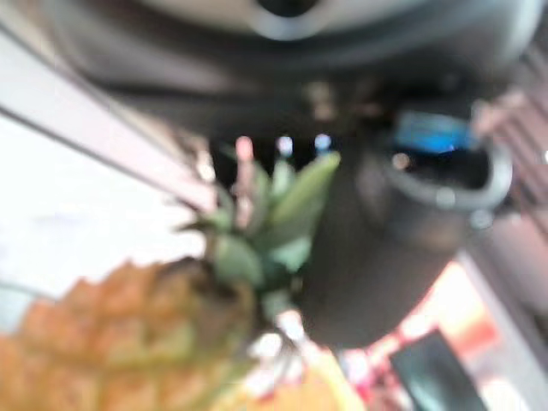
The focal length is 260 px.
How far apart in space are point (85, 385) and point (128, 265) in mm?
43

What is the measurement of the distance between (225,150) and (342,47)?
0.195 ft

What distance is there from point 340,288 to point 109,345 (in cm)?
8.2

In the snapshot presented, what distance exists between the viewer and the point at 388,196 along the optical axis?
0.05 meters

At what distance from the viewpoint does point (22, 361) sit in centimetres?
8.7

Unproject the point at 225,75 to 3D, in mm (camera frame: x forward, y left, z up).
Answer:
(49, 12, 26)

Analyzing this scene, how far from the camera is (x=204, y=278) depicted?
95 mm

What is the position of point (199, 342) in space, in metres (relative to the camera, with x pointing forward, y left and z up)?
(0.091, 0.031, -0.045)

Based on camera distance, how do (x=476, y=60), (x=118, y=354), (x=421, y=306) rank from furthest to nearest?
(x=118, y=354)
(x=421, y=306)
(x=476, y=60)

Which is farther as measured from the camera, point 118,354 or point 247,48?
point 118,354

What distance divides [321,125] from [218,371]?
0.09m

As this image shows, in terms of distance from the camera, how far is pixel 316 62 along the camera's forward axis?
46 millimetres

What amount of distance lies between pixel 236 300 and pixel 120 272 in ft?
0.17

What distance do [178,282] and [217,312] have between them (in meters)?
0.02

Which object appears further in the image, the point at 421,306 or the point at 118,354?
the point at 118,354

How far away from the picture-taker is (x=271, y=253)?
96mm

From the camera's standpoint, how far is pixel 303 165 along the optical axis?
0.10m

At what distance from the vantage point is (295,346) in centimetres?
9.5

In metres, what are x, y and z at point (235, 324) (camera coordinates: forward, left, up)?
(0.093, 0.018, -0.039)

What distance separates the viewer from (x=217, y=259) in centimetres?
9.6

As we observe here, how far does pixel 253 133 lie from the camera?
66 millimetres

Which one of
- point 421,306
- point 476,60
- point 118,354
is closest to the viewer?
point 476,60
